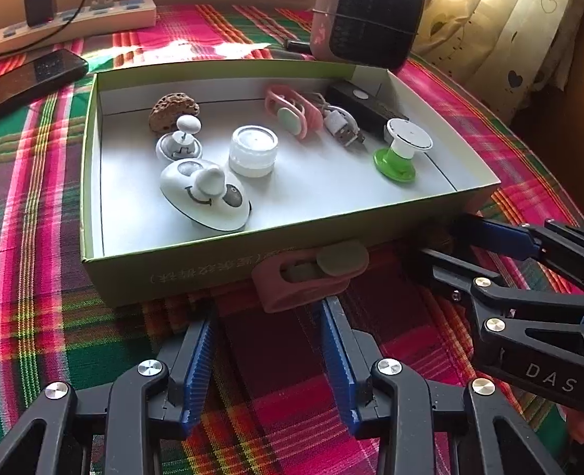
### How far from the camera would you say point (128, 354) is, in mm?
108

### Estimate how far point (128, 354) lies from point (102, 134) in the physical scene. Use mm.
137

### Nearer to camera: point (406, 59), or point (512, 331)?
point (512, 331)

